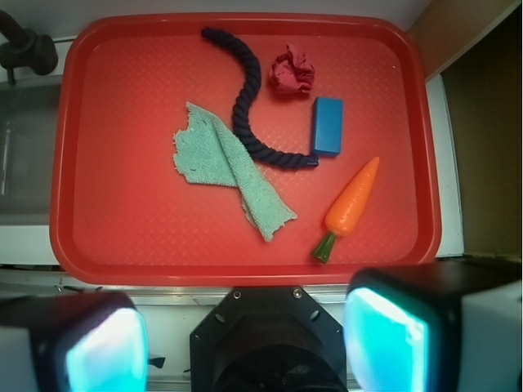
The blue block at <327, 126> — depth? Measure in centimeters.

30.4 cm

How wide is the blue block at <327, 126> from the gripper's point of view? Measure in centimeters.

3.3 cm

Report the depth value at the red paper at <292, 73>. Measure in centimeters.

30.2 cm

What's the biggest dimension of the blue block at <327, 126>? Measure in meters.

0.068 m

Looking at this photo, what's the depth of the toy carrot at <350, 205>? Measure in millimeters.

290 mm

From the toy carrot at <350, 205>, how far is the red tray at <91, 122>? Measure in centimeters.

31.4 cm

